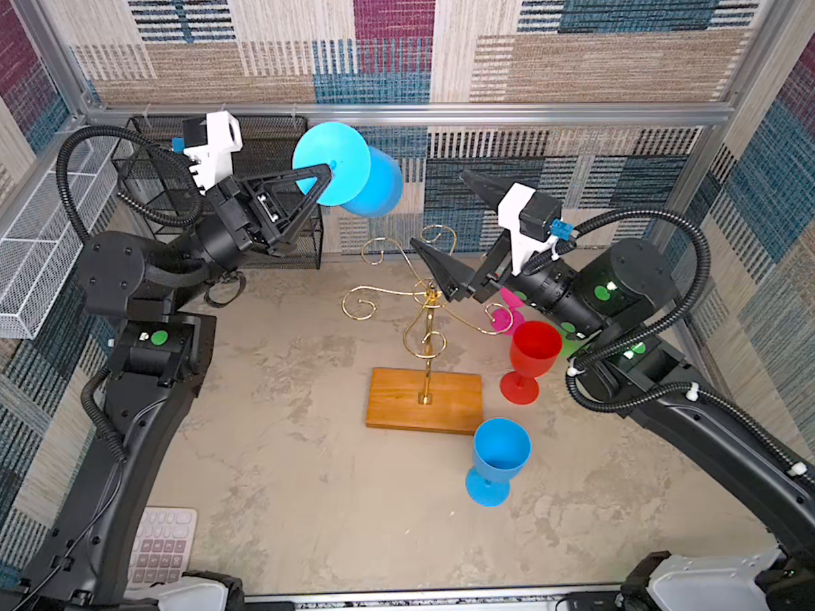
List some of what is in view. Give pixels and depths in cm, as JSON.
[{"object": "red wine glass", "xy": [534, 353], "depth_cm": 85.4}]
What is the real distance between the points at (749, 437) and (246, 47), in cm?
89.5
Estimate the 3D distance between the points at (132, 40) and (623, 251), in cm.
85.3
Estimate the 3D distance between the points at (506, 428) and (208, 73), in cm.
78.8
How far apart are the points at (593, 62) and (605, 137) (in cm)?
17.3
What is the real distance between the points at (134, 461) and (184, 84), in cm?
74.1
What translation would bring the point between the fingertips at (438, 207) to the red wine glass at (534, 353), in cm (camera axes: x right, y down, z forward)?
18.9, 18.4, 30.9
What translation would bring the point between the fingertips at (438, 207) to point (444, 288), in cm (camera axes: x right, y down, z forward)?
0.6, 8.7, -0.1
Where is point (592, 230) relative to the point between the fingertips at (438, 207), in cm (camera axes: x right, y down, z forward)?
12.2, 4.0, -10.3
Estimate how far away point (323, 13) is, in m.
0.833
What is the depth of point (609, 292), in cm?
45.3
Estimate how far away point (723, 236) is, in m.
1.009
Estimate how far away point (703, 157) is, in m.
1.037
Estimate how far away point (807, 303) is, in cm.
80.8
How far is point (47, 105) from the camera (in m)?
0.872
